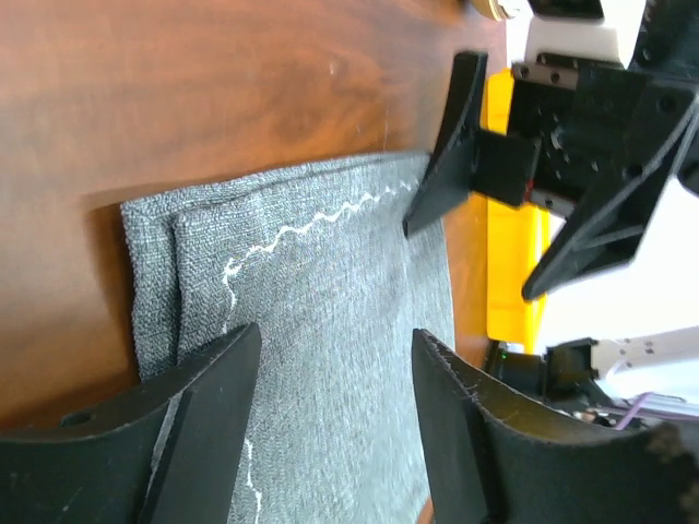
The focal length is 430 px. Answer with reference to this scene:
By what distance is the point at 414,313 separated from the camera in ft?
0.975

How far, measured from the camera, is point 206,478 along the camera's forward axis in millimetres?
97

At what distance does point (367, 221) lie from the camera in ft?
0.745

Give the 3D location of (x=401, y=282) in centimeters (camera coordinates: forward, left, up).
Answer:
(27.4, -2.9, -1.1)

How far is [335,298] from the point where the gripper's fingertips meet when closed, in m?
0.055

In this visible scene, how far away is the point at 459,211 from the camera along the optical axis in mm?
412

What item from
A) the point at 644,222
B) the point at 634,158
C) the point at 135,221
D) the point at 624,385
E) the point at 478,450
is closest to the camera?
the point at 478,450

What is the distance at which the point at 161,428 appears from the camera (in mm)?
73

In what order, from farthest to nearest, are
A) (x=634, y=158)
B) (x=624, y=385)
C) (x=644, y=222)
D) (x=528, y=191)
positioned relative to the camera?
(x=624, y=385) → (x=528, y=191) → (x=644, y=222) → (x=634, y=158)

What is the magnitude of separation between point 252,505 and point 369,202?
0.487 feet

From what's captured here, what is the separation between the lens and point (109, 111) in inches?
4.09

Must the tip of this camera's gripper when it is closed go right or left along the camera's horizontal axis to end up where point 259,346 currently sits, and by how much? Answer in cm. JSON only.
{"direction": "left", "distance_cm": 2.6}

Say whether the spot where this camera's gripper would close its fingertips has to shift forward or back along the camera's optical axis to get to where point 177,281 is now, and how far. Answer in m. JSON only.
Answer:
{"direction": "back", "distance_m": 0.028}

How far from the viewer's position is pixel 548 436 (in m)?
0.060

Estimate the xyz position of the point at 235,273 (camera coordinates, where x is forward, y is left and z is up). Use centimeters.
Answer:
(14.0, 4.0, -0.3)

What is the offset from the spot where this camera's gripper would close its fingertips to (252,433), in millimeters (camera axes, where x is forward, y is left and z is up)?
(3, 29, -36)

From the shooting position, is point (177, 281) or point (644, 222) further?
point (644, 222)

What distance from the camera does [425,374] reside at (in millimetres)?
119

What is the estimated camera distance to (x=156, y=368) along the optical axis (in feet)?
0.382

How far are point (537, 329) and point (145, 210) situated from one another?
2.043 feet

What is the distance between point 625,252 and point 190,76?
0.234 metres

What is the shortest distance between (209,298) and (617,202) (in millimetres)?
196

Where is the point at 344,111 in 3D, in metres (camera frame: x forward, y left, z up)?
(0.205, 0.006, 0.074)

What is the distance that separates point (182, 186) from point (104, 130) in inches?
1.02

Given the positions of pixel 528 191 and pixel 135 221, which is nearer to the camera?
pixel 135 221

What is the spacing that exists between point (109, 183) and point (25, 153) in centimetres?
1.9

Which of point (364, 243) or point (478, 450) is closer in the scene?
point (478, 450)
